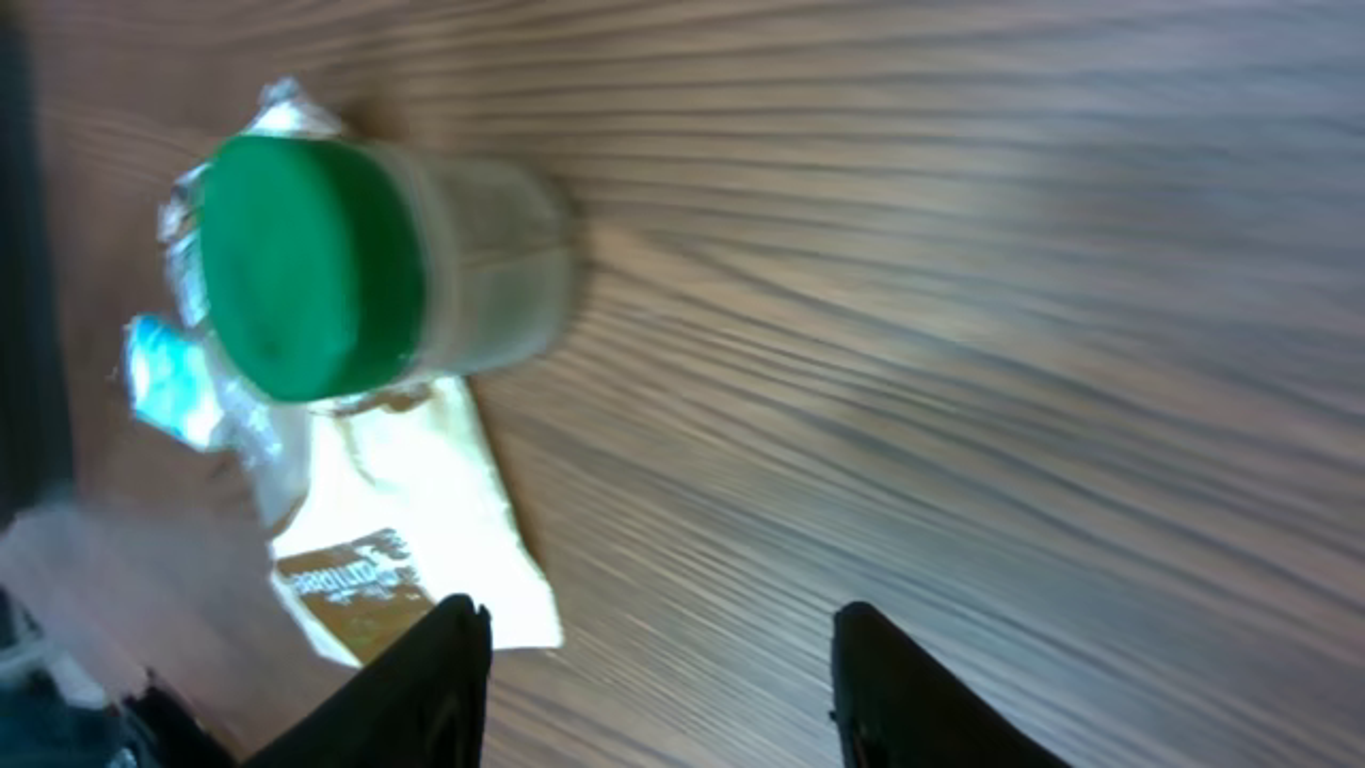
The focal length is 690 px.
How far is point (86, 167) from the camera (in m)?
0.39
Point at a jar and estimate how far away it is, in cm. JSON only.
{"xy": [387, 252], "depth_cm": 15.7}
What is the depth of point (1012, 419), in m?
0.17
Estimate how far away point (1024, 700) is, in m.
0.17
